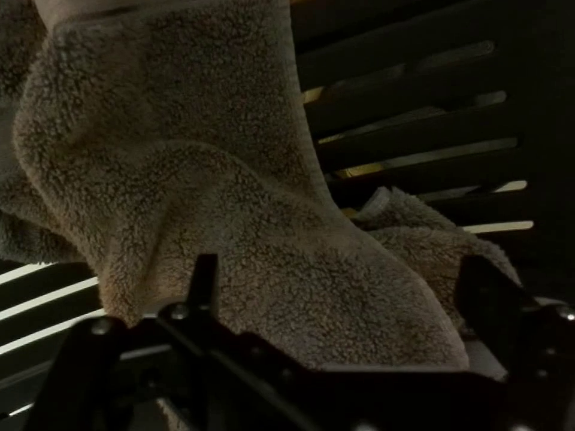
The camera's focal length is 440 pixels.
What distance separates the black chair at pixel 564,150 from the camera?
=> Estimated at 218 mm.
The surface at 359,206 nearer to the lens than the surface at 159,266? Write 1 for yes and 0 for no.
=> 0
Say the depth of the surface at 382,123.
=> Depth: 239 mm.
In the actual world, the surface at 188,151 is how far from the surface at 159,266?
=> Close to 61 mm.
